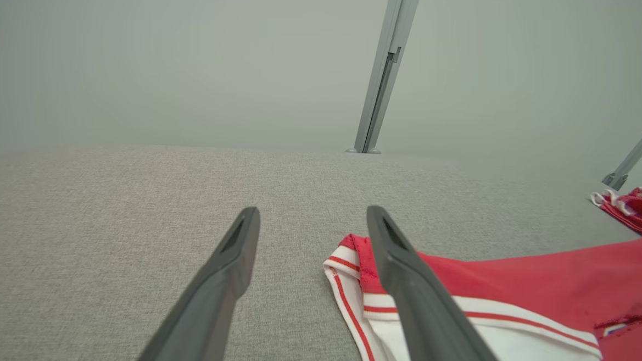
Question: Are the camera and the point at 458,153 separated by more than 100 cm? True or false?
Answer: False

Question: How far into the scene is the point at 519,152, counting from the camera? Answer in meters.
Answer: Around 0.839 m

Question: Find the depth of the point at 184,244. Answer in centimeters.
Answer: Around 22.9 cm

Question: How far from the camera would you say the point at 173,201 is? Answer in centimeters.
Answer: Around 27.6 cm

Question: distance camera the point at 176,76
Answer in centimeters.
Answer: Around 56.4 cm

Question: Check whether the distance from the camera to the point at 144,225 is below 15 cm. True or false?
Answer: False

